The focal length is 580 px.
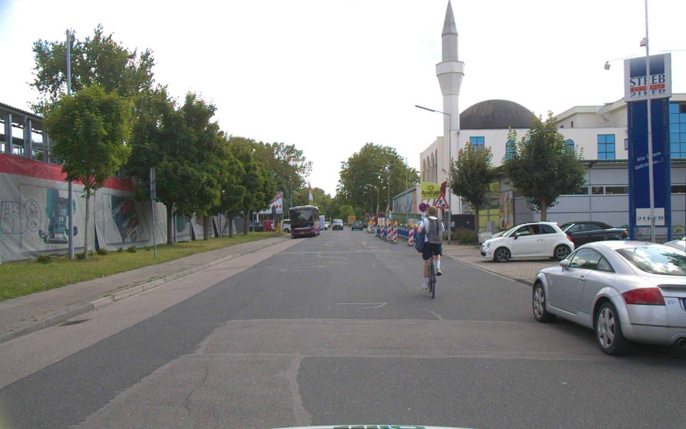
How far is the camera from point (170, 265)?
77.6 feet

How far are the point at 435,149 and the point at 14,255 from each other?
62146 mm

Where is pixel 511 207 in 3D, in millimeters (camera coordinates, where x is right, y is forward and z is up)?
(11934, 42392, 256)

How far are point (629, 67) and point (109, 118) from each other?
19061 mm

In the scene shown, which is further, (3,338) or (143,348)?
(3,338)

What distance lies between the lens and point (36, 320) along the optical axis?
10768mm

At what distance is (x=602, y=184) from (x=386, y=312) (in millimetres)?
32444

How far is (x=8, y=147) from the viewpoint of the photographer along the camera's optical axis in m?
24.1

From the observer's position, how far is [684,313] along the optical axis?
6463 mm

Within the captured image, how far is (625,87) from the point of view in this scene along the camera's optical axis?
17077 mm

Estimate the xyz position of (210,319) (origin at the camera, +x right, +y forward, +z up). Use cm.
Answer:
(-235, 982, -175)

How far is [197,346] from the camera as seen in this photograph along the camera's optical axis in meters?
7.51

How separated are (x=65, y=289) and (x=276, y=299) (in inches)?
277

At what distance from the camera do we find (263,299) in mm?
11974

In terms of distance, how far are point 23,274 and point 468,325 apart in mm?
15084

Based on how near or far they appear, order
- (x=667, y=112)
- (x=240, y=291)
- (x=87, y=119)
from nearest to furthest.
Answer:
(x=240, y=291)
(x=667, y=112)
(x=87, y=119)

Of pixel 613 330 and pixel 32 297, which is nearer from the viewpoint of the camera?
pixel 613 330

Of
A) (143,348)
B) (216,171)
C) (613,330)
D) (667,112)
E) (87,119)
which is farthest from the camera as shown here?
(216,171)

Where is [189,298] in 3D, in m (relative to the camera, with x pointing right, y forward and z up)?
(-3.62, 13.17, -1.90)

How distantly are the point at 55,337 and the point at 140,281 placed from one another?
805cm

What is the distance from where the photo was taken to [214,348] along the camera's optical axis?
731 cm

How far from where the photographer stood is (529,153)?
30.9 meters

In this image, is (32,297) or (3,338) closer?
(3,338)
